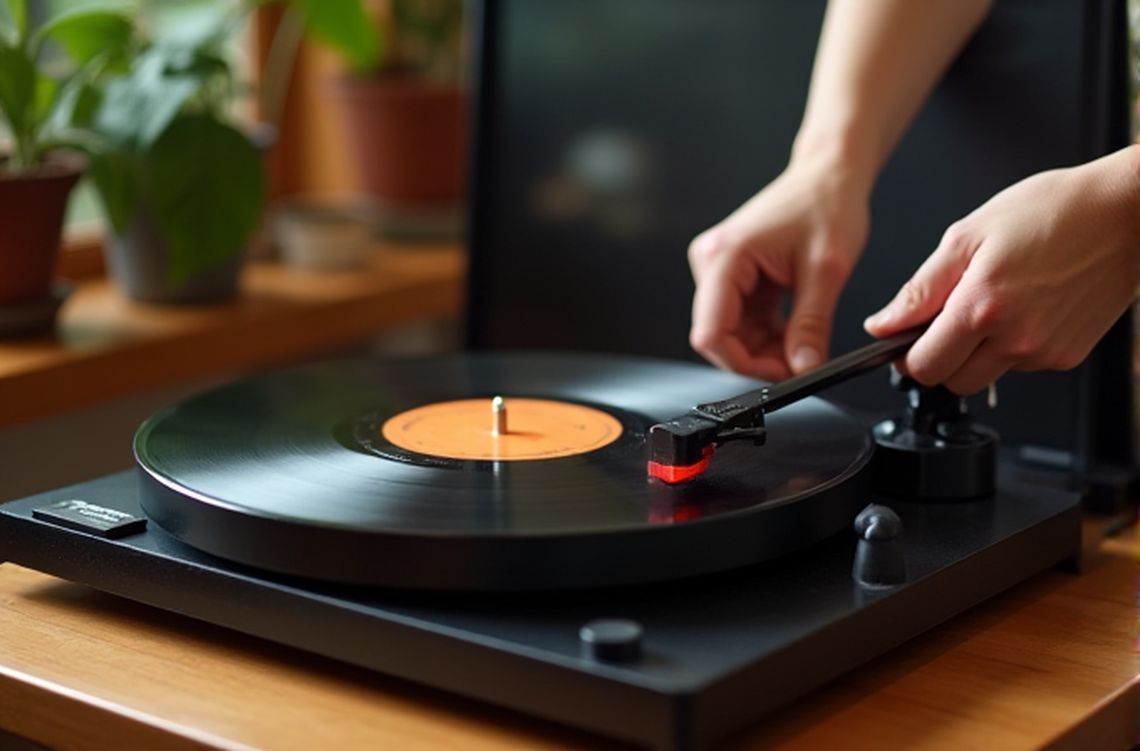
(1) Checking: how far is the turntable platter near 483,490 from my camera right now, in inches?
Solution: It's roughly 38.3in from the lens.
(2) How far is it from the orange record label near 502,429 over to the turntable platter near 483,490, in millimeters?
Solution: Best guess: 95mm.
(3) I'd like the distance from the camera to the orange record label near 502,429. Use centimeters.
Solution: Estimated at 106.4cm.
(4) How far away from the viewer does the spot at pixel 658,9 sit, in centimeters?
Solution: 132.1cm.
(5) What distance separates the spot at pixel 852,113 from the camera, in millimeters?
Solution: The camera is 1174mm from the spot at pixel 852,113.
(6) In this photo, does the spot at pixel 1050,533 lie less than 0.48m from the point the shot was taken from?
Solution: No
